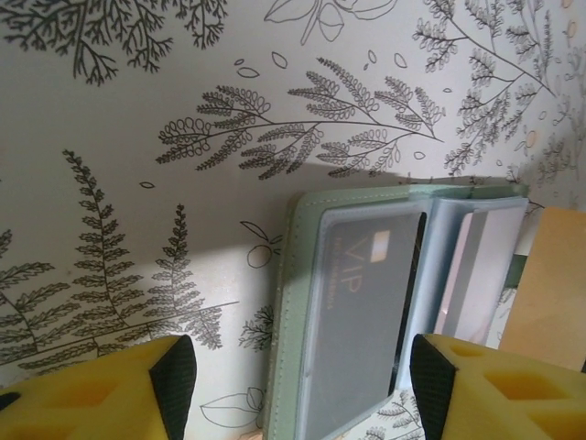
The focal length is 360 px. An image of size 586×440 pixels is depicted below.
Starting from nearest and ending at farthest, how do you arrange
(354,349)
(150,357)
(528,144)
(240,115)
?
(150,357) < (240,115) < (354,349) < (528,144)

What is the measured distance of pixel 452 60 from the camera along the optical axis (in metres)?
0.136

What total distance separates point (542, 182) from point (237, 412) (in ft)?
0.669

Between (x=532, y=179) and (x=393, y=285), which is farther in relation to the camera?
(x=532, y=179)

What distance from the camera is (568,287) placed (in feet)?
0.566

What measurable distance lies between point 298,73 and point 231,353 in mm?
91

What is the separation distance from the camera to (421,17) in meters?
0.122

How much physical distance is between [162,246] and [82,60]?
0.047 m

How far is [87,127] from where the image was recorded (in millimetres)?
79

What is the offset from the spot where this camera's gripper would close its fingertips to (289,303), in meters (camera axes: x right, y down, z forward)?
(-0.004, -0.009, 0.016)

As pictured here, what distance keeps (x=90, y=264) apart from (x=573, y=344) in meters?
0.209

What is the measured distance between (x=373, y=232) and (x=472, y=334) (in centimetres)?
10.5

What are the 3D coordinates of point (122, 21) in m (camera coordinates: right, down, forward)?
(-0.038, -0.043, 0.077)

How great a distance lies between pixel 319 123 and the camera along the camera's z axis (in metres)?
0.112

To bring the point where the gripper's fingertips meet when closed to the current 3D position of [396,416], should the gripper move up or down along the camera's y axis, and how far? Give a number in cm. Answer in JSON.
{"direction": "down", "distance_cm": 7.1}

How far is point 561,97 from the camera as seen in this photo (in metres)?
0.189

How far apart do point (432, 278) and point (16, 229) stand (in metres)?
0.143

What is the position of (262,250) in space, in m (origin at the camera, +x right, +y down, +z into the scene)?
(-0.011, 0.010, 0.114)

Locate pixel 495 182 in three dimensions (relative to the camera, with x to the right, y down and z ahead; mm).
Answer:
(100, -19, 178)

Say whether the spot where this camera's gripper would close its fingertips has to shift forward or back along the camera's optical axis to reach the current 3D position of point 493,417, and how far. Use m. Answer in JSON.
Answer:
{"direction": "back", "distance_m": 0.037}

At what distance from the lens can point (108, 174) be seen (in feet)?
0.275

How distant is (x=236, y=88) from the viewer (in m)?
0.095

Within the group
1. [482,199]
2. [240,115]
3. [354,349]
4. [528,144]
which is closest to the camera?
[240,115]

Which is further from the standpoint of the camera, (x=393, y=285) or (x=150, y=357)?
(x=393, y=285)

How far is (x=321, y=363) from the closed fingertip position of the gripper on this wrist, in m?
0.034

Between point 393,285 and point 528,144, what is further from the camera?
point 528,144

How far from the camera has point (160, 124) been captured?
0.285ft
